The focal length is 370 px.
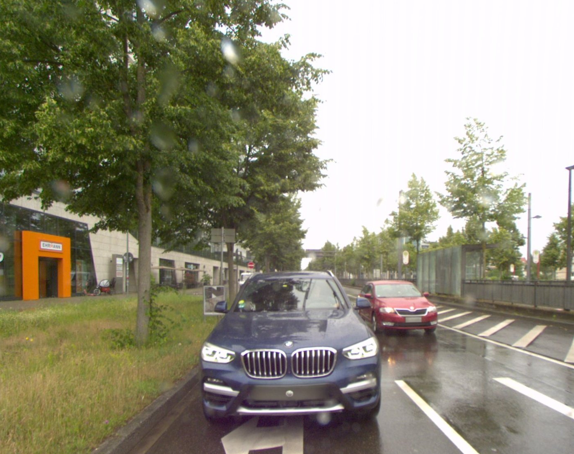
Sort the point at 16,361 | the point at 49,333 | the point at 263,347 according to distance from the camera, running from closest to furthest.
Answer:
the point at 263,347 < the point at 16,361 < the point at 49,333

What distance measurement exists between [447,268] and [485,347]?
41.9 feet

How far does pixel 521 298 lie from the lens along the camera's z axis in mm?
13146

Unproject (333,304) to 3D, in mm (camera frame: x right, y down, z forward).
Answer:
(738, 1216, 5732)

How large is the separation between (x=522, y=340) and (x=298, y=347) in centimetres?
832

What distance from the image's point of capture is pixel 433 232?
26.6 m

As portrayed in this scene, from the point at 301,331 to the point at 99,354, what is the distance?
443 cm

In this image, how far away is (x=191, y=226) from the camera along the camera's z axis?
17502 millimetres

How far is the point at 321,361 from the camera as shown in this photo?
3240 millimetres

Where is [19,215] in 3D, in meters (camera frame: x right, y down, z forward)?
(-25.88, -0.81, 38.28)

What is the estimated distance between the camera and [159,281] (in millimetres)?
43236

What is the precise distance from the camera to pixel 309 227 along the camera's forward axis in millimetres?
36893

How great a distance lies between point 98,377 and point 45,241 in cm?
2235

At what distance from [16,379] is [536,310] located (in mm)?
14277

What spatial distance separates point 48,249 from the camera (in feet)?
79.2

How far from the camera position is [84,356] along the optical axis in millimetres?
6717

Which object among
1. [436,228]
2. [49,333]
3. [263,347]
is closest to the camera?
[263,347]

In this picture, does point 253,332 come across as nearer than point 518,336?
Yes

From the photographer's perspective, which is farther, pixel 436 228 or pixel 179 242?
pixel 436 228

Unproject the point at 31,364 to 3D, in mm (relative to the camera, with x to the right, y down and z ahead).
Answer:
(-3899, 2119, 5659)

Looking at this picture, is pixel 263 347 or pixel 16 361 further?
pixel 16 361

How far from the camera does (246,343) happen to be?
12.0 feet

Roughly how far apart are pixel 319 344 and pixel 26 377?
4334 millimetres
